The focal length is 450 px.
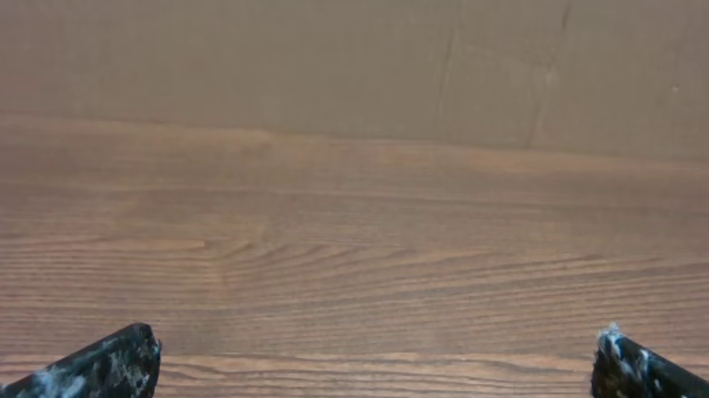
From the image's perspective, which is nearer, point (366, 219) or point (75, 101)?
point (366, 219)

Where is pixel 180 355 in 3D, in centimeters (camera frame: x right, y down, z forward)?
(-11.1, 10.1, 29.4)

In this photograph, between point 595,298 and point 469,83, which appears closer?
point 595,298

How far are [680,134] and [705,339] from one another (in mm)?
435

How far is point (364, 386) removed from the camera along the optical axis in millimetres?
284

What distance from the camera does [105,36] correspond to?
540mm

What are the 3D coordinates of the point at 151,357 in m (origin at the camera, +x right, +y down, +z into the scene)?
(-0.042, 0.033, 0.096)

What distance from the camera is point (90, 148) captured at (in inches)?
20.63

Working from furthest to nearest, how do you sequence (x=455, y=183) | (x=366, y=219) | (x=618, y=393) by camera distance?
(x=455, y=183), (x=366, y=219), (x=618, y=393)

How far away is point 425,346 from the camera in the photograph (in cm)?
31.4

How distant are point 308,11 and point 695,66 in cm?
54.2

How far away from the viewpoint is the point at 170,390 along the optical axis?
272mm

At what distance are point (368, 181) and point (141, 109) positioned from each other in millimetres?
311

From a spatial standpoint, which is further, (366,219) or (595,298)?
(366,219)

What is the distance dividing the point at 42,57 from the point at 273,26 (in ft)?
0.90

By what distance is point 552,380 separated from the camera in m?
0.30

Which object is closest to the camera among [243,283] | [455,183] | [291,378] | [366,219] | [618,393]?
[618,393]

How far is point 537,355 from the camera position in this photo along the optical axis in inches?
12.30

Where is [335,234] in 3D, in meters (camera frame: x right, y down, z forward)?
(-0.016, 0.033, 0.420)

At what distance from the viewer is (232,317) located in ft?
1.07

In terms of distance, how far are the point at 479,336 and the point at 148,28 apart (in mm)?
498

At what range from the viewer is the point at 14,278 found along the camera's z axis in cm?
34.0

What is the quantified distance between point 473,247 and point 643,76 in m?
0.41
